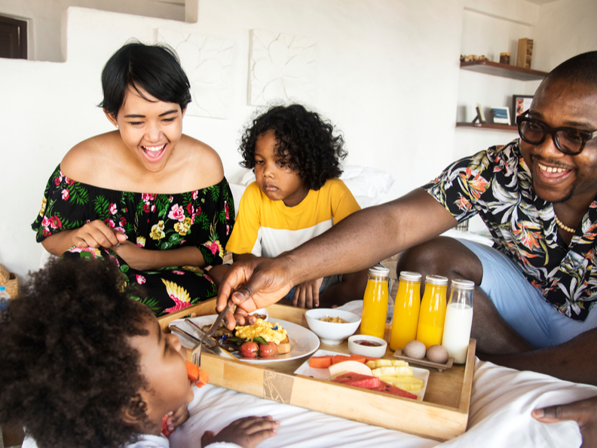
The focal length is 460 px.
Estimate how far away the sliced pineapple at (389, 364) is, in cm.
115.0
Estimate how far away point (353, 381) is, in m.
1.077
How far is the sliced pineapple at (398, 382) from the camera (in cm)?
109.9
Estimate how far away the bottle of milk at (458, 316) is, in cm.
124.8
